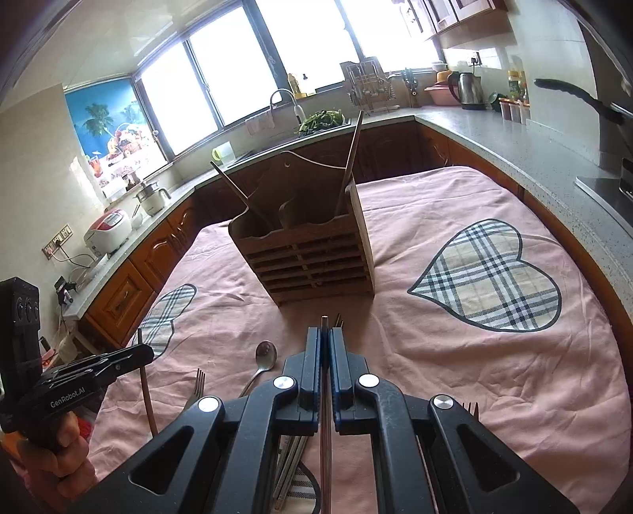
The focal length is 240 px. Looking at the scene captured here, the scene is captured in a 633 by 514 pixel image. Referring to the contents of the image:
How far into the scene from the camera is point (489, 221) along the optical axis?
1.010 feet

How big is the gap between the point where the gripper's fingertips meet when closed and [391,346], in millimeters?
136

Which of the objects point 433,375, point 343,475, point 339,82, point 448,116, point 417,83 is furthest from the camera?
point 339,82

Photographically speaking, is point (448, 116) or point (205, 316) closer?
point (205, 316)

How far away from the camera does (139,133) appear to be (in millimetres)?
1523

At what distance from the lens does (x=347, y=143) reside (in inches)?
45.98

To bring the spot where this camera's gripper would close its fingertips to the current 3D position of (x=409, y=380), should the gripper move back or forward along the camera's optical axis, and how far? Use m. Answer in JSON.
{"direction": "forward", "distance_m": 0.072}

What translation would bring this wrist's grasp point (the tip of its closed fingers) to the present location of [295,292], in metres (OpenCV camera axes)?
(-0.036, -0.008, 0.189)

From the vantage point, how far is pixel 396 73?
1.14m

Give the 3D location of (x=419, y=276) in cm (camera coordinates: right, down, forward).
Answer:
(12.5, 0.6, 29.6)

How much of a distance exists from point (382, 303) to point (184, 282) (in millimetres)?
429

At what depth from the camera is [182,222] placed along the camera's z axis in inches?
50.74

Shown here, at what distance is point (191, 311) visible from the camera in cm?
39.3

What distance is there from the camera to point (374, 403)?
69 millimetres

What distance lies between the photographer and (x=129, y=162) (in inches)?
57.39

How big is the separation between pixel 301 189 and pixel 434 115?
3.330ft

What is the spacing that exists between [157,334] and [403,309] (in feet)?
1.39

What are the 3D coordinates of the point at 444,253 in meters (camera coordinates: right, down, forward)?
(0.168, -0.025, 0.306)

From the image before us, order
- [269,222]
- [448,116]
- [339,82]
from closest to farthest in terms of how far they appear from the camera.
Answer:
1. [269,222]
2. [448,116]
3. [339,82]

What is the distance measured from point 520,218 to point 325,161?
113.5 cm

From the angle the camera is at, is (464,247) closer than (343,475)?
No

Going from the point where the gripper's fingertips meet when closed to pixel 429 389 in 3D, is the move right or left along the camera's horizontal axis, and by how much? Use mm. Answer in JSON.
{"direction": "right", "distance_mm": 96}

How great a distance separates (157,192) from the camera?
3.943 ft

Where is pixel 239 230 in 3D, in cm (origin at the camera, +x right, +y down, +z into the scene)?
(-9.8, -4.8, 27.5)

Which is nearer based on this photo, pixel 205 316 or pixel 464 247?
pixel 464 247

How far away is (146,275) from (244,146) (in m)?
1.27

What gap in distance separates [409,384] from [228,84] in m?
2.33
